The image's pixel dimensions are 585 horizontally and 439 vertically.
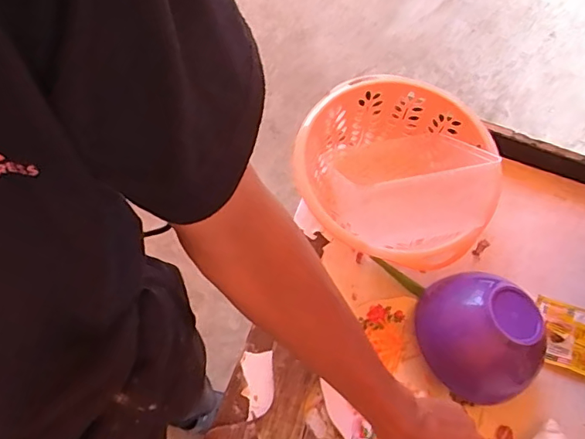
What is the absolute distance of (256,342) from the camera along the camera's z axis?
0.610m

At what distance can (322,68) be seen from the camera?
1652mm

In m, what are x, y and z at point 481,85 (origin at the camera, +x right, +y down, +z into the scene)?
(0.603, -0.427, 1.618)

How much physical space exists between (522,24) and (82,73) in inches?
70.32

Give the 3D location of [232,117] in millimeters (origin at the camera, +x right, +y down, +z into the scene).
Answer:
(-31, -52, 262)

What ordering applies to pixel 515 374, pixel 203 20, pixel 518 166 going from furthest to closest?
pixel 518 166, pixel 515 374, pixel 203 20

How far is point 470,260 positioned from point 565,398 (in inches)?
7.51

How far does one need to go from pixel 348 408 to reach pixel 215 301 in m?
0.790

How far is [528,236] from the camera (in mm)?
690

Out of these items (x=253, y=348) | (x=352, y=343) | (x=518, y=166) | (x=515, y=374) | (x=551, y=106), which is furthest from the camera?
(x=551, y=106)

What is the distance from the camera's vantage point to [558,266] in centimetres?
67.3

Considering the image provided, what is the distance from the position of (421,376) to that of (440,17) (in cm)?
149.1

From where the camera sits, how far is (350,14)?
1.733 m

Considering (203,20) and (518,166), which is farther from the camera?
(518,166)

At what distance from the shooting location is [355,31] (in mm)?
1713

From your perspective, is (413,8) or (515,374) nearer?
(515,374)

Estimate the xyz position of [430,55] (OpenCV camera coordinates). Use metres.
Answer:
(0.455, -0.540, 1.670)

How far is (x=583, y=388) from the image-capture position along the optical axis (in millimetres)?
600

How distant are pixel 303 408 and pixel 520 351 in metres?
0.241

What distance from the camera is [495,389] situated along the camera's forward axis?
54.8 cm

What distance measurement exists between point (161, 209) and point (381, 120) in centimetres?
49.5

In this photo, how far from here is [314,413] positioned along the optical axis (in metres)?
0.583
